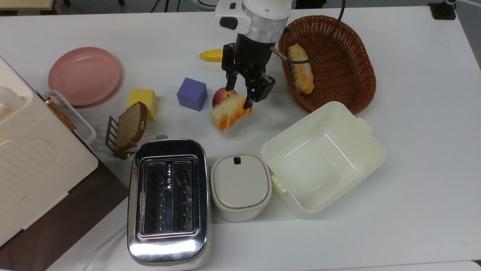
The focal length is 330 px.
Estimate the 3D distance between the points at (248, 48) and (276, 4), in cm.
9.9
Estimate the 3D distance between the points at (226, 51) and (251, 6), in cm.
15.9
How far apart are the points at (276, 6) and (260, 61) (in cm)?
11.7
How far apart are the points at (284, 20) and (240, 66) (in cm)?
14.6
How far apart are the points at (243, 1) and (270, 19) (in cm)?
6.1
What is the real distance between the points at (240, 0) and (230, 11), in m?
0.042
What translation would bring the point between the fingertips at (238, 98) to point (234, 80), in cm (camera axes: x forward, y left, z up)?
-0.3, 0.9, 3.9
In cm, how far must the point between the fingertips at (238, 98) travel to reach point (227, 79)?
4.8
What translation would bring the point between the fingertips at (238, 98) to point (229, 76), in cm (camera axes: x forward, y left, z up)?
-2.3, 2.0, 4.6
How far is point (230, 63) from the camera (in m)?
0.750
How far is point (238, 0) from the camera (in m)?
0.615
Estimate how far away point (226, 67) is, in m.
0.739
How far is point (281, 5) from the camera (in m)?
0.561
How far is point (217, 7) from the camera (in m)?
0.605
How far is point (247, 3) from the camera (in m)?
0.574
